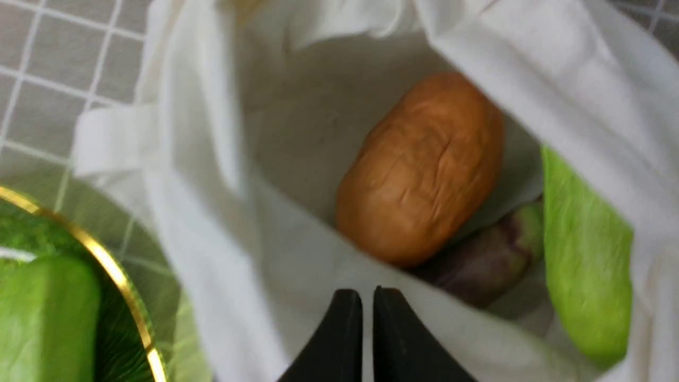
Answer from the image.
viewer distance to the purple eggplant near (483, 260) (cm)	22.2
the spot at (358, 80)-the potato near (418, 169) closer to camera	potato near (418, 169)
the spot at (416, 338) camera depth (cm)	8.9
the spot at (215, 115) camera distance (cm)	17.0
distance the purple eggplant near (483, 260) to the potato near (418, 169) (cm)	5.4
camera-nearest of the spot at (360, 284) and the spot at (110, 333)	spot at (360, 284)
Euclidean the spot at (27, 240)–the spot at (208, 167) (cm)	17.1
